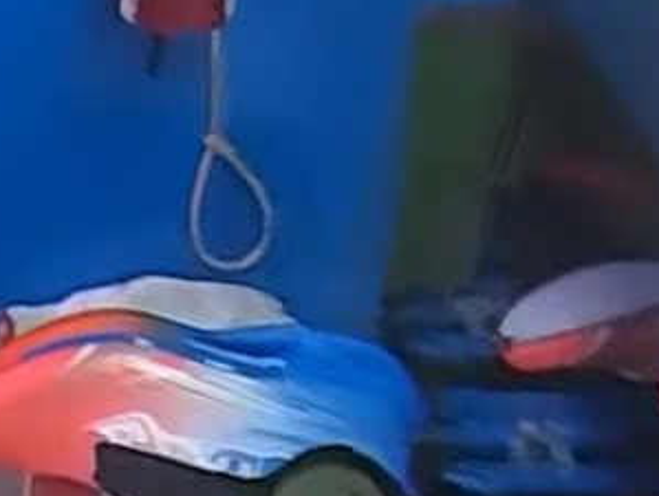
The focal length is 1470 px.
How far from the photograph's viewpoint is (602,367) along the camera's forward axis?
101.4 centimetres

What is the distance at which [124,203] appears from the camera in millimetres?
949

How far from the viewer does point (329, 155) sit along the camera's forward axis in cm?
103.4

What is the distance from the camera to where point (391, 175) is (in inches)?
39.95

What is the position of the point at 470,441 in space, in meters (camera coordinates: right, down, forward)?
(0.092, 0.126, 0.975)

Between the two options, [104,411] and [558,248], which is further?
[558,248]

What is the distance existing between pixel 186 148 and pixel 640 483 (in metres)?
0.354

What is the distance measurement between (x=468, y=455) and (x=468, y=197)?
17.0 cm

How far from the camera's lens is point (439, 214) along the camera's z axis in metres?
1.011

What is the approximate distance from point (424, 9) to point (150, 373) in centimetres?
29.2

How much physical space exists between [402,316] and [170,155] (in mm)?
227

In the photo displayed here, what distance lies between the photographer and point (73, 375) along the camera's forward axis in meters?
0.822

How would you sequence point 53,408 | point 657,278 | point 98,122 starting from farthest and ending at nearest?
1. point 657,278
2. point 98,122
3. point 53,408

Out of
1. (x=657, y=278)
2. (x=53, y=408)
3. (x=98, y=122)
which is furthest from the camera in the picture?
(x=657, y=278)

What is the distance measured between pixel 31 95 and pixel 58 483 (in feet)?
0.787

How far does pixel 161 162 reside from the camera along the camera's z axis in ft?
3.066

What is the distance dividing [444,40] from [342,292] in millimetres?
215

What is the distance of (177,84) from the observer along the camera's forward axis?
0.905 meters

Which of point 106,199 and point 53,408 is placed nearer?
point 53,408

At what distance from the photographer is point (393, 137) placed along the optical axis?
100.0 cm

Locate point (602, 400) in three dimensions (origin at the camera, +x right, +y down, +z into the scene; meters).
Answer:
(0.182, 0.101, 0.999)

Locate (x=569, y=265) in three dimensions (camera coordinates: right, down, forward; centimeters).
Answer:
(17.4, 1.2, 108.1)
